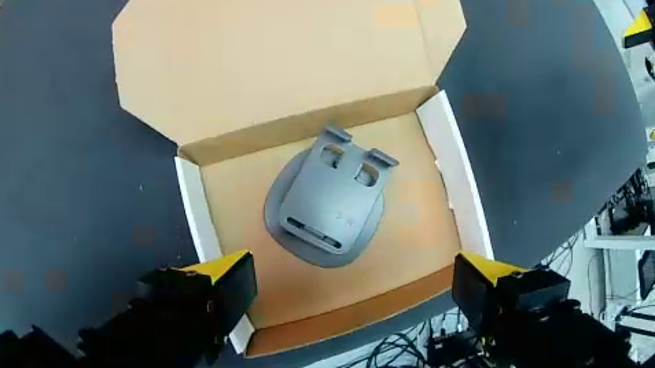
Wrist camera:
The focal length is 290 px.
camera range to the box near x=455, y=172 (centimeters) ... 21
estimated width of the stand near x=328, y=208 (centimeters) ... 8
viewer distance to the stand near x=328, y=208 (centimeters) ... 19
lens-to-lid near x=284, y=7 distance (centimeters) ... 17
